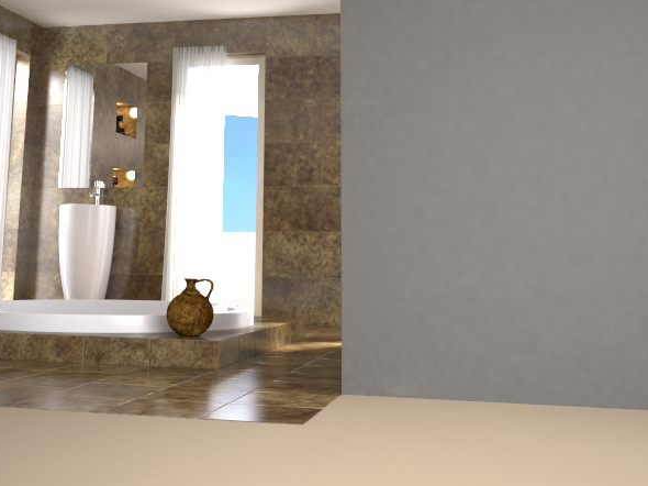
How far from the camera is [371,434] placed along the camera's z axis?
9.64 feet

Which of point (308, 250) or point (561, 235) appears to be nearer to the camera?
point (561, 235)

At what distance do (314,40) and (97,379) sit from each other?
4413 mm

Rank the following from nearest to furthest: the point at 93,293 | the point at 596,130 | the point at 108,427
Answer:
the point at 108,427 → the point at 596,130 → the point at 93,293

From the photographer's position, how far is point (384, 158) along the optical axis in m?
3.76

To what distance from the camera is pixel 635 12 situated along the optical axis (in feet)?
11.8

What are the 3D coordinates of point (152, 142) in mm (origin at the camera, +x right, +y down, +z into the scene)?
(-1453, -836, 7974)

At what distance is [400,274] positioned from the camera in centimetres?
375

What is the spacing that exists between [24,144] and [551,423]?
5.93m

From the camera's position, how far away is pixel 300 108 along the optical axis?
7745 millimetres

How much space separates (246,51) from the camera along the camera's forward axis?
7837 mm

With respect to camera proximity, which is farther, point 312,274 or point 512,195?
point 312,274

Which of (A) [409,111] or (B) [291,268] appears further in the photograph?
(B) [291,268]

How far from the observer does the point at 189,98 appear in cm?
789

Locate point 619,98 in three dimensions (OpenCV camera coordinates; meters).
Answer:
(1.11, -0.54, 3.61)

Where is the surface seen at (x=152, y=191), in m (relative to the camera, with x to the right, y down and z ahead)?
(-1.44, -0.42, 7.96)

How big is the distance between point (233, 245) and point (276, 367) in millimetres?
5946

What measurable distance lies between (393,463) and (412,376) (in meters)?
1.20

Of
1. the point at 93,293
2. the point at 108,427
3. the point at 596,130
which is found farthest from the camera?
the point at 93,293

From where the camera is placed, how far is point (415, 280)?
3738mm

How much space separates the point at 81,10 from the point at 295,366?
4249mm

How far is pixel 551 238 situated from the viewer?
144 inches

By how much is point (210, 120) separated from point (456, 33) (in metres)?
4.41
